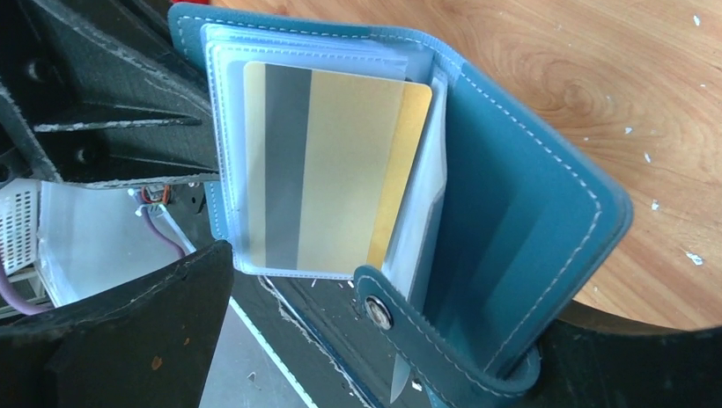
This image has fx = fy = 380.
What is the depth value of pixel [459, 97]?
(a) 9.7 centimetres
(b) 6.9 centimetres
(a) 9.7 centimetres
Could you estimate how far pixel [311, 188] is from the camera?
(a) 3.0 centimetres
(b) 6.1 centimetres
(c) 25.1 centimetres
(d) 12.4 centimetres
(d) 12.4 centimetres
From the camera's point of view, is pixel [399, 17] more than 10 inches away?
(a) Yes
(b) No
(b) No
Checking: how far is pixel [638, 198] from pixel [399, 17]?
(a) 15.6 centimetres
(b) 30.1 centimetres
(a) 15.6 centimetres
